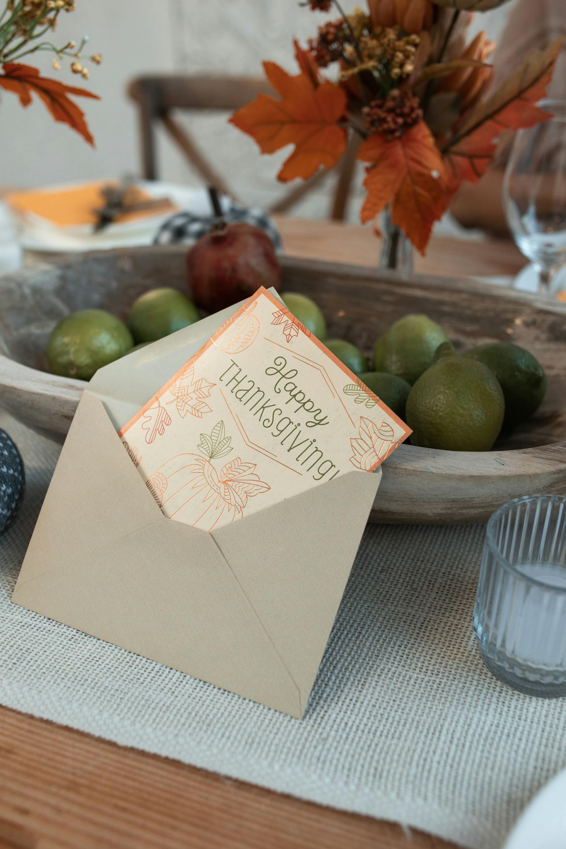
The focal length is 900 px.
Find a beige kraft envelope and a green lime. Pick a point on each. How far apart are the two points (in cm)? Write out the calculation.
Beige kraft envelope: pixel (185, 569), depth ≈ 52.2 cm
Green lime: pixel (456, 406), depth ≈ 55.4 cm
Difference in the image plane ≈ 18.9 cm
Depth difference = 55.4 - 52.2 = 3.2 cm
Total distance = √(difference in the image plane² + depth difference²) = √(18.9² + 3.2²) = 19.2 cm
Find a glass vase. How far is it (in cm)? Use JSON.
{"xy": [394, 246], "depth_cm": 79.6}
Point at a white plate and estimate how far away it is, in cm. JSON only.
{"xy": [112, 233], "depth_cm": 106.5}
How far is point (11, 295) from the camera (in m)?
0.70
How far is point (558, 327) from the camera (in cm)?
68.3
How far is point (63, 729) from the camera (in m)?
0.50
